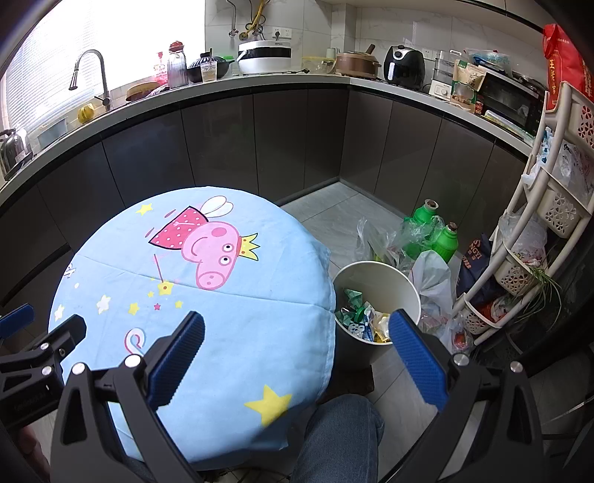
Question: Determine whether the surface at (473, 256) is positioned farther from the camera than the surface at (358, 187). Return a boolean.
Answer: False

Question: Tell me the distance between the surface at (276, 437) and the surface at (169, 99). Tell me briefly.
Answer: It's about 100.0cm.

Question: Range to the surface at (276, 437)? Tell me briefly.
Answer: Close to 20.9cm.

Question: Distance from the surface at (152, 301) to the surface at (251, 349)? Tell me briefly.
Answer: That's roughly 17.5cm.

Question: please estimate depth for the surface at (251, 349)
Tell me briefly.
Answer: Estimated at 25.4cm.

